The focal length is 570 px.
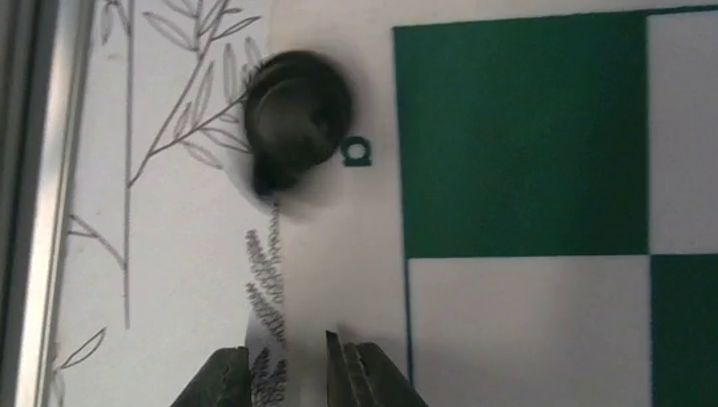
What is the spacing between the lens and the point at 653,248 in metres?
0.094

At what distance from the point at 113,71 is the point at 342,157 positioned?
0.140 feet

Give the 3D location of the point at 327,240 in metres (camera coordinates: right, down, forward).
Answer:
(-0.006, 0.006, 0.096)

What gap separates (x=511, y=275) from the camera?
9.5 cm

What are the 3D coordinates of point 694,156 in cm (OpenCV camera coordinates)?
(5.0, -0.7, 9.2)

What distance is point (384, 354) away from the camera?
94 millimetres

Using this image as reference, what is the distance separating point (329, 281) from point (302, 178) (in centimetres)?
1.8

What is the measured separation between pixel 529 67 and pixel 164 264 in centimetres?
6.9

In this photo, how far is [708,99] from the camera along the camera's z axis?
0.091m

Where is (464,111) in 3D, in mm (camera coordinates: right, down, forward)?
(16, -15, 92)

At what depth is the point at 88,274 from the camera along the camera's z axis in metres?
0.099

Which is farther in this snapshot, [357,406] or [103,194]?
[103,194]

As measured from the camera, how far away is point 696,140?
0.301 feet

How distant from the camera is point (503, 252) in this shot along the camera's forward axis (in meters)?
0.095

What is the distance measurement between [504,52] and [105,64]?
66 mm

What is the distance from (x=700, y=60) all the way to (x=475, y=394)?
6.2 cm

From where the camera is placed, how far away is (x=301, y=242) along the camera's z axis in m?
0.096

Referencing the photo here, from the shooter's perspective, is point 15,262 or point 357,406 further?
point 15,262

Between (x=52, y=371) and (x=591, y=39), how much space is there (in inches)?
4.31

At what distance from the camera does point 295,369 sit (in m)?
0.100
